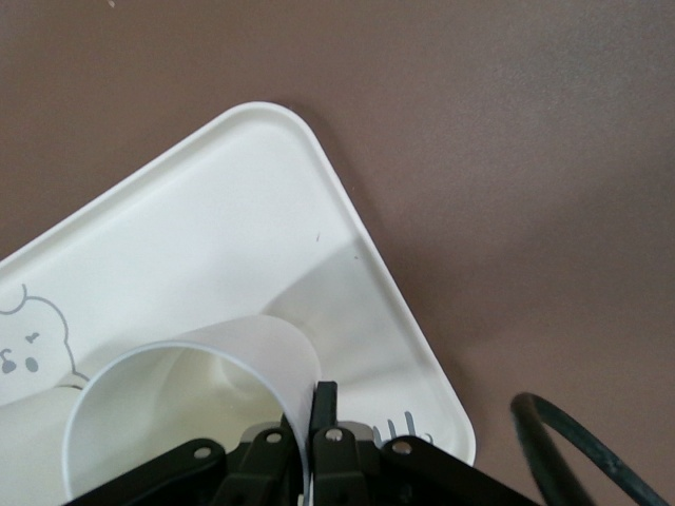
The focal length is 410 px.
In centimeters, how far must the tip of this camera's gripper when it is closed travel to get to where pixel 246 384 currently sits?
5.5

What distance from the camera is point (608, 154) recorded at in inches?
7.40

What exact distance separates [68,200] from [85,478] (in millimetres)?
170

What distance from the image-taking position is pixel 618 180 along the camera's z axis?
189 millimetres

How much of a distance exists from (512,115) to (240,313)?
17.1 centimetres

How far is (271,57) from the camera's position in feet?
0.682

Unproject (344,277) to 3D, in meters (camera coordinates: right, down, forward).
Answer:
(0.002, 0.012, 0.212)

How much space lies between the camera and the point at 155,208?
0.735 feet

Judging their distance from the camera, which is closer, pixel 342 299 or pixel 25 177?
pixel 342 299

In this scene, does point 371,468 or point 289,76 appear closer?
point 371,468

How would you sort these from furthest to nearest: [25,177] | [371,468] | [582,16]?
[25,177]
[582,16]
[371,468]

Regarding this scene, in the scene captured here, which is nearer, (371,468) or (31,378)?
(371,468)

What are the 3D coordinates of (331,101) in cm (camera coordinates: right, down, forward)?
(-0.4, -7.7, 20.6)

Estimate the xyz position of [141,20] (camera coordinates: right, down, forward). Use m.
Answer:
(-0.106, -0.126, 0.217)

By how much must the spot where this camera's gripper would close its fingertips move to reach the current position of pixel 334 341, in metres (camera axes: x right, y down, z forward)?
(0.008, -0.014, 0.053)

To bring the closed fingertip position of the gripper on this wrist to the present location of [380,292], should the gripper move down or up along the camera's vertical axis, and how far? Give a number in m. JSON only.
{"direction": "up", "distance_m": 0.040}

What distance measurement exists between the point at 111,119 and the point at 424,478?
0.234m

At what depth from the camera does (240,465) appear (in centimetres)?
10.4

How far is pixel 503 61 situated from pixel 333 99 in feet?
0.271

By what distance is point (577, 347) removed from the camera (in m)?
0.199

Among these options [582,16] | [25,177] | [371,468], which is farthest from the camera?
[25,177]

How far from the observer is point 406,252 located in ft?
0.684

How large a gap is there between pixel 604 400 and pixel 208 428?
19.1 centimetres

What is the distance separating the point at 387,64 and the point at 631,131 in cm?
11.7

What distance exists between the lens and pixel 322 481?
0.091 m

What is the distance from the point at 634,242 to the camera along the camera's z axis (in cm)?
19.0

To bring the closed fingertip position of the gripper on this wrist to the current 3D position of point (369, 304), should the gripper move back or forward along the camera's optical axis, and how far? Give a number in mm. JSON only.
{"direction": "forward", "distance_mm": 48}
